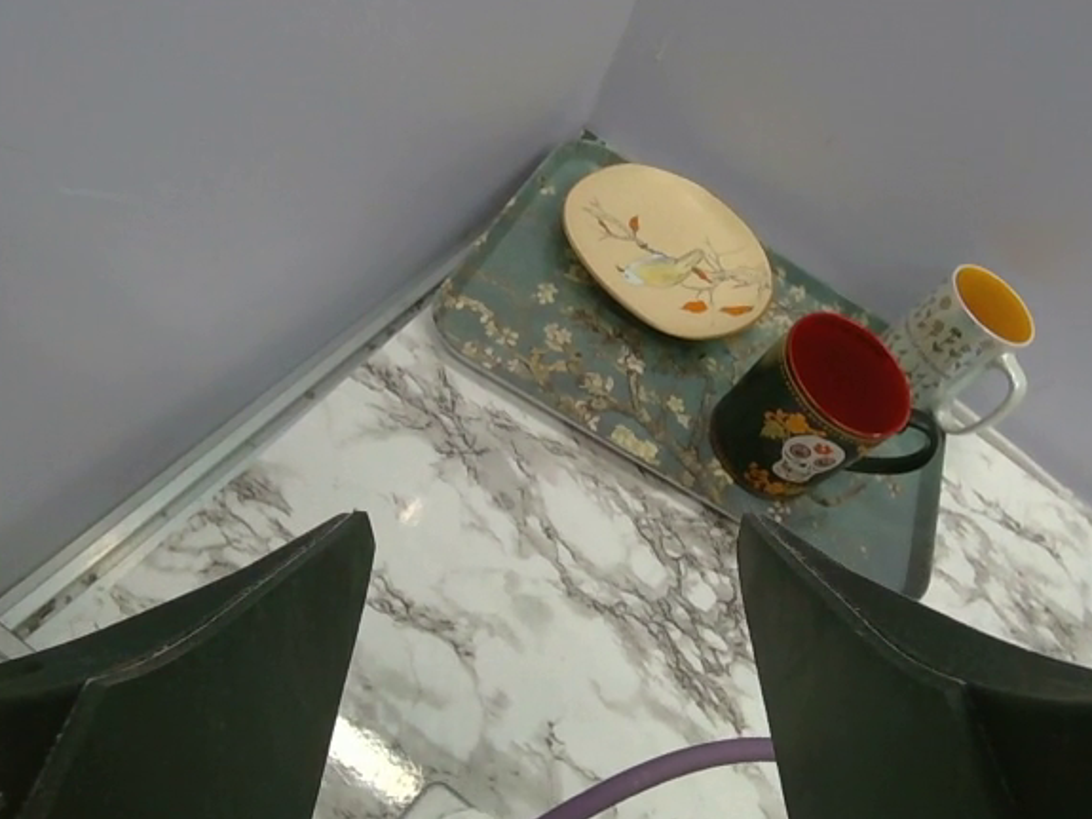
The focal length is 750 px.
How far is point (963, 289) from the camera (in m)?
0.641
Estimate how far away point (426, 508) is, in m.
0.490
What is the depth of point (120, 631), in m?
0.089
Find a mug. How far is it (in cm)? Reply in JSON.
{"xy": [809, 420], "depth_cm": 50.4}
